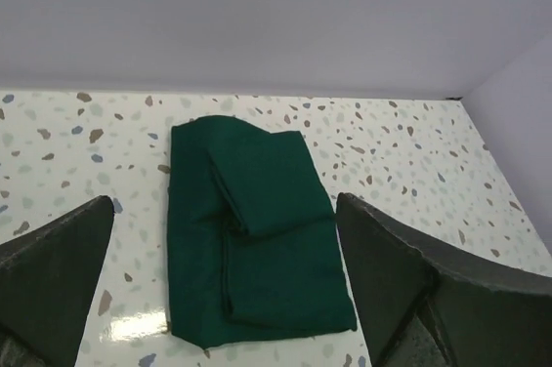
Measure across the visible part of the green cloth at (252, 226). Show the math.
Real span ≈ 28.3 cm
Endpoints: (240, 120), (265, 340)
Span in the image = sqrt((265 - 240)^2 + (340 - 120)^2) = 221 px
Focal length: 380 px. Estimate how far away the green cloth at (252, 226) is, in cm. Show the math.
Distance from the camera = focal length * real span / span in the image = 380 * 28.3 / 221 = 48.7 cm
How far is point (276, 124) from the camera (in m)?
0.66
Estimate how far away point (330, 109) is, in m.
0.72
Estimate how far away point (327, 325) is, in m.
0.47
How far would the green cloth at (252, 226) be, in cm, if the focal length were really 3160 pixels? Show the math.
Distance from the camera = focal length * real span / span in the image = 3160 * 28.3 / 221 = 404.7 cm
